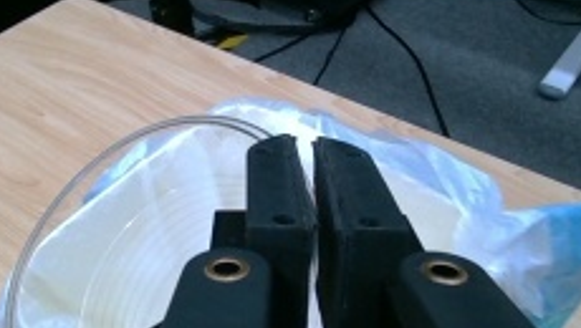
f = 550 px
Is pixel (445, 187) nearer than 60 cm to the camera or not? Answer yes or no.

yes

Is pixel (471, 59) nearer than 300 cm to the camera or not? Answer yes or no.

yes

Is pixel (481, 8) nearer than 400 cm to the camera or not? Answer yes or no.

yes

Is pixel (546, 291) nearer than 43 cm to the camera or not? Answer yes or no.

yes

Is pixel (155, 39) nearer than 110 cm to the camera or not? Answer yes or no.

yes

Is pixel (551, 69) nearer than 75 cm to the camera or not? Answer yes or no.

no

